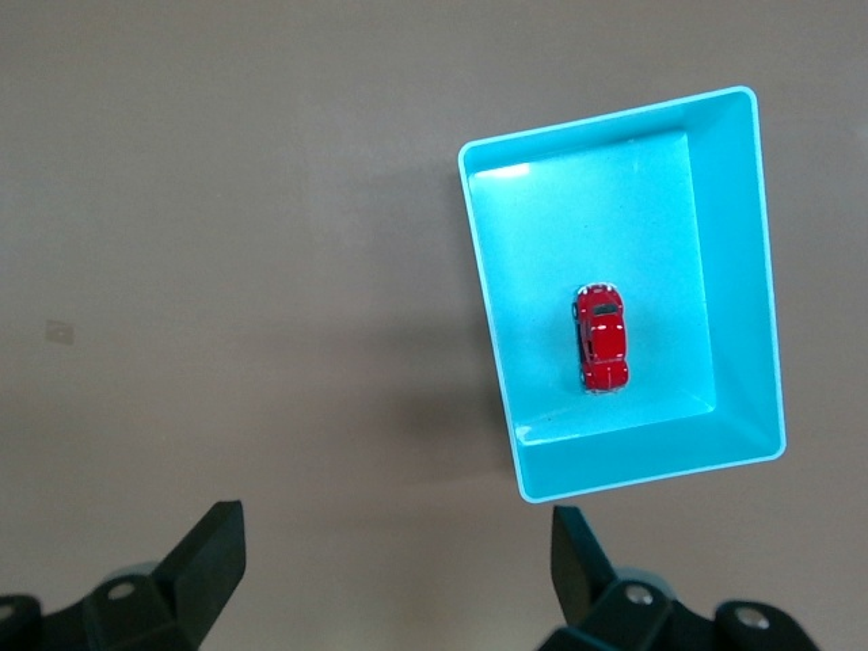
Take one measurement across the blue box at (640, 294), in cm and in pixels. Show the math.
Real size ≈ 25.7 cm
Opposite edges: (489, 323), (771, 270)
Apparent size = sqrt((771 - 489)^2 + (323 - 270)^2) = 287 px
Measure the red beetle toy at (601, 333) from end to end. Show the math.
Real size ≈ 11.0 cm
Opposite edges: (596, 283), (608, 391)
Apparent size = sqrt((608 - 596)^2 + (391 - 283)^2) = 109 px
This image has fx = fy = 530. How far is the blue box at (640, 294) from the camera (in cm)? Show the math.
Distance = focal length * real size / apparent size = 530 * 25.7 / 287 = 47.5 cm
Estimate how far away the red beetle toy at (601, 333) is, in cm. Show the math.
Distance = focal length * real size / apparent size = 530 * 11.0 / 109 = 53.5 cm
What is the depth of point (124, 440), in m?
0.579
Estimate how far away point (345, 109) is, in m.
0.518
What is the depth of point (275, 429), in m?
0.573
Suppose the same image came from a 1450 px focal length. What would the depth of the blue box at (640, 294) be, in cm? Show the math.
Distance = focal length * real size / apparent size = 1450 * 25.7 / 287 = 129.8 cm
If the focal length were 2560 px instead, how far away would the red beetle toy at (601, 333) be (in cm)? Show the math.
Distance = focal length * real size / apparent size = 2560 * 11.0 / 109 = 258.3 cm
